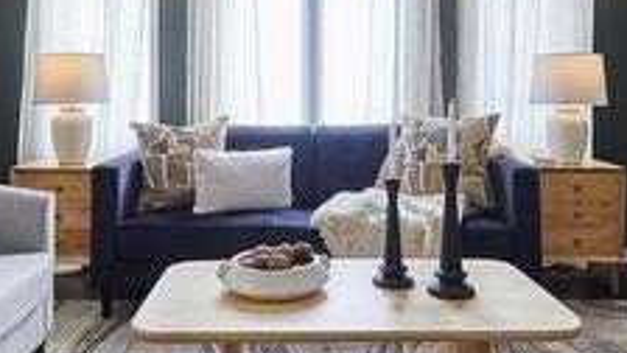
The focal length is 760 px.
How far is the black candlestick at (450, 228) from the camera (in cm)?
216.0
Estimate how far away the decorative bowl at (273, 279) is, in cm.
206.8
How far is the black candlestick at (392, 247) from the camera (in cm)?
227.9
